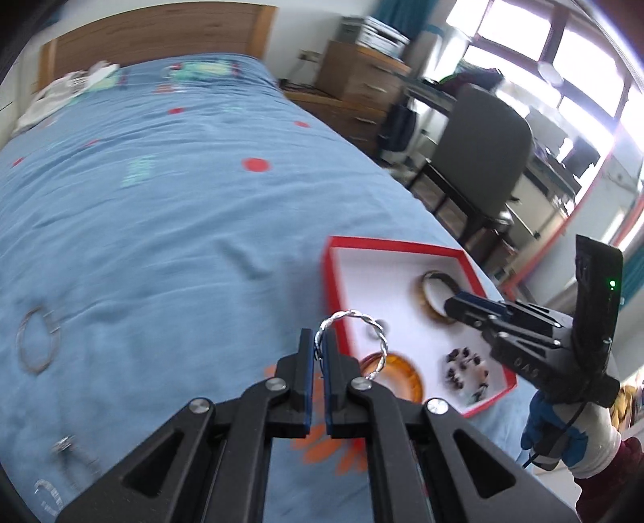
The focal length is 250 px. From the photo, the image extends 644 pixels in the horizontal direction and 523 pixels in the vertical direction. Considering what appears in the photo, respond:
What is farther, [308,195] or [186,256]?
[308,195]

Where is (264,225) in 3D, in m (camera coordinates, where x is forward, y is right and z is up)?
(0.284, -0.064, 0.054)

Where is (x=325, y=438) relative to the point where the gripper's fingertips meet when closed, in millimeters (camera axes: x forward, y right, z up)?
(30, 6, -96)

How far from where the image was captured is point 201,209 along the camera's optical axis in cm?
27.2

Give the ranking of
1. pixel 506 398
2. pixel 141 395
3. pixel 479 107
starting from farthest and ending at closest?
pixel 479 107, pixel 506 398, pixel 141 395

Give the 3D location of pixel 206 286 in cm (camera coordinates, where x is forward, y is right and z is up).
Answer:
(21.3, -10.4, -1.4)

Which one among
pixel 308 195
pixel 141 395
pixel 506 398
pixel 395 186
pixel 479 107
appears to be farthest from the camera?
pixel 479 107

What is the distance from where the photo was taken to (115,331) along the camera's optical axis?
153 mm

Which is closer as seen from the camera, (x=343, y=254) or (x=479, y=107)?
(x=343, y=254)

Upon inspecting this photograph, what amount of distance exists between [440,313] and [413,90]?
1.404 m

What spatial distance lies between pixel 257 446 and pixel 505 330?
17.2 centimetres

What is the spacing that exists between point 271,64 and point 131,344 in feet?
5.897

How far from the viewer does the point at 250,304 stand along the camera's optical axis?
21.7 cm

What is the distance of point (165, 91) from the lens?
23.08 inches

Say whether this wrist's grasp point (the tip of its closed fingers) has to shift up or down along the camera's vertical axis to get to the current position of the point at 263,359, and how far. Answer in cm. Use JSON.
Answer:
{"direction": "down", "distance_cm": 3.7}

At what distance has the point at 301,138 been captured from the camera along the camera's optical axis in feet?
1.641

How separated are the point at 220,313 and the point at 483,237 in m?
1.426

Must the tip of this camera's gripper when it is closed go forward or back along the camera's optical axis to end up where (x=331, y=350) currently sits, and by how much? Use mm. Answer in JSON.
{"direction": "back", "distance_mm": 30}

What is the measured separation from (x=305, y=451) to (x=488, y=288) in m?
0.376

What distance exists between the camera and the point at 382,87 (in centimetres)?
130.5

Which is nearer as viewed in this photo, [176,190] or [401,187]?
[176,190]

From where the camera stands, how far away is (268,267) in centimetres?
24.8

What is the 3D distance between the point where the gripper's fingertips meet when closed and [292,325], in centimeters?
9.0

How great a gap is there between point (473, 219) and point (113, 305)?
105.0cm

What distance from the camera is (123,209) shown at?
23.4 cm

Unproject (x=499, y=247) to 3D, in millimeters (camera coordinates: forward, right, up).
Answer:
(1077, 977, 129)

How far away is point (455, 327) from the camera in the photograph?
0.879 feet
